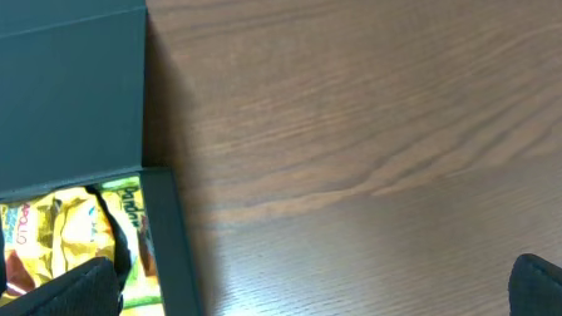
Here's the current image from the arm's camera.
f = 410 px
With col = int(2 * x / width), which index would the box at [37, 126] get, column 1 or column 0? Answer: Column 0.
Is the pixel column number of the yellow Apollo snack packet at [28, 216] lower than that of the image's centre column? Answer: Yes.
